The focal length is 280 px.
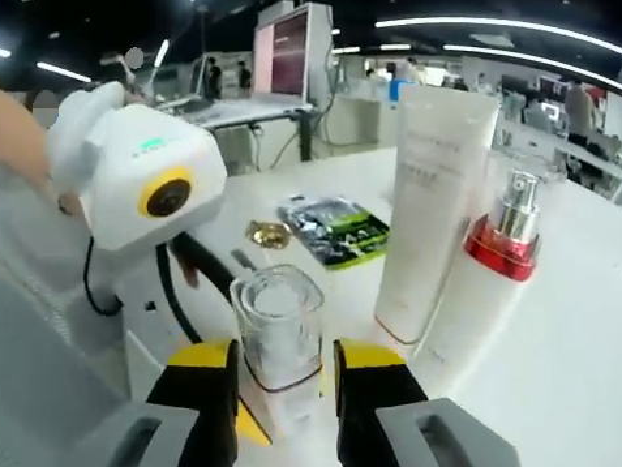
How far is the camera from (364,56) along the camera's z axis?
177.86 inches

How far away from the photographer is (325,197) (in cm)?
45.8

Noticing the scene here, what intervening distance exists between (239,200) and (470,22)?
5458 millimetres

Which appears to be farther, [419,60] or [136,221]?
[419,60]

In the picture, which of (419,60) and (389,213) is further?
(419,60)

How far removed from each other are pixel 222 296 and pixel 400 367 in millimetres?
208

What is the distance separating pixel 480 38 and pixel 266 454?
620.0 centimetres

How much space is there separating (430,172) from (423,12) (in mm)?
5455

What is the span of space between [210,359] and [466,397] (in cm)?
18.4

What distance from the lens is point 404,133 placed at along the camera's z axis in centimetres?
13.7

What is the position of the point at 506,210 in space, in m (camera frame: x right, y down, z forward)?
(0.086, -0.009, 0.099)

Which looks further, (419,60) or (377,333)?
(419,60)

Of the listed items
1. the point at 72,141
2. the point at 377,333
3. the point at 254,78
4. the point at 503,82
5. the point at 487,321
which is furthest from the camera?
the point at 503,82

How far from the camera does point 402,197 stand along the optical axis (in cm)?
14.8

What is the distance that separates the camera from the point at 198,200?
0.128 m

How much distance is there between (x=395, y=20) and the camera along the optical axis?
3967mm

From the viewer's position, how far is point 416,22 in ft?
12.616

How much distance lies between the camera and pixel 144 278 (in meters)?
0.129

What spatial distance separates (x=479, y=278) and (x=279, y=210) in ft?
1.111

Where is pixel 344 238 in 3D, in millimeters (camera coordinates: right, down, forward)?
(43, 6, 347)

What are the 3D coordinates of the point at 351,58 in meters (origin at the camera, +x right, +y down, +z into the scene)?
(0.852, -3.376, 4.558)

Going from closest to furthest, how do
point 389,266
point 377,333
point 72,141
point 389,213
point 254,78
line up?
point 72,141, point 389,266, point 377,333, point 389,213, point 254,78

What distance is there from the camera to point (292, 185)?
51.1cm
